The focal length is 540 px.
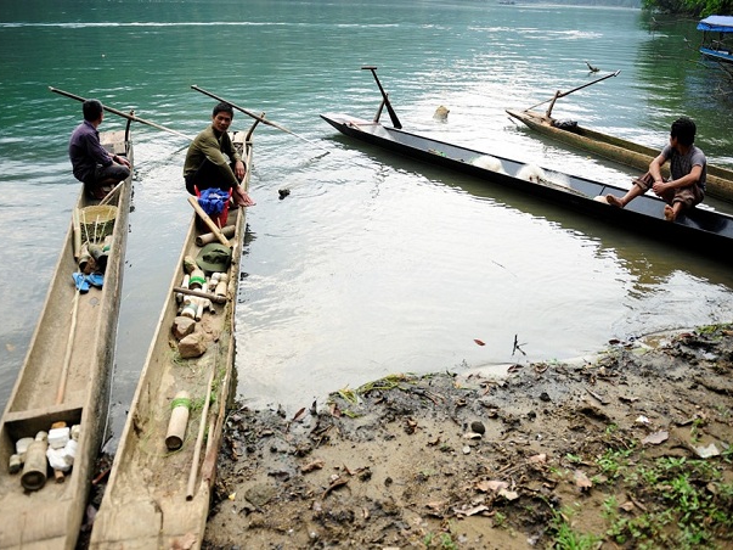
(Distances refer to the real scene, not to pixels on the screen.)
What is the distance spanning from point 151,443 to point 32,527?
0.90 metres

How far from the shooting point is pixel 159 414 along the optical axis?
4.24 m

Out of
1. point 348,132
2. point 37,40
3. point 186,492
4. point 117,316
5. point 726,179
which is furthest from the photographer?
point 37,40

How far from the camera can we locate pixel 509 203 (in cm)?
1005

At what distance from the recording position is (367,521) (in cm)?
373

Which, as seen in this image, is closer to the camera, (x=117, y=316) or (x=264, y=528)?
(x=264, y=528)

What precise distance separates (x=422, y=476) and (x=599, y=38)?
42559 mm

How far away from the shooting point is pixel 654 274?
303 inches

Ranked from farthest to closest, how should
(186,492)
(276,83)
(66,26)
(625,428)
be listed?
(66,26) > (276,83) > (625,428) > (186,492)

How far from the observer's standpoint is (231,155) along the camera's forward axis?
8.40 metres

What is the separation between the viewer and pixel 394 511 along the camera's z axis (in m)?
3.79

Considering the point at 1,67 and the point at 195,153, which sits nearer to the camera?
the point at 195,153

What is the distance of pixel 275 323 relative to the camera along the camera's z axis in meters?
6.36

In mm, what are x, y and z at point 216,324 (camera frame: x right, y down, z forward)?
(-1509, 497, 5413)

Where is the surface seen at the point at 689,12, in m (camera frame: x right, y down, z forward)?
(28.54, -23.13, 47.64)

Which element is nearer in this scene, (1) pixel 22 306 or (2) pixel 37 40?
(1) pixel 22 306

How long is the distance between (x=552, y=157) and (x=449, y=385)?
9092mm

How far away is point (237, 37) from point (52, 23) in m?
10.8

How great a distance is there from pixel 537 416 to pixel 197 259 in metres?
4.24

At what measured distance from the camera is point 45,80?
18264 mm

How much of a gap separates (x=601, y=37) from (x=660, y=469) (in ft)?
141

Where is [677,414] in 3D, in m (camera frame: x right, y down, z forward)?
(2.67, 1.20, 4.64)

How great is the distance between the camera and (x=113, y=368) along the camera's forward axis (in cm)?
554
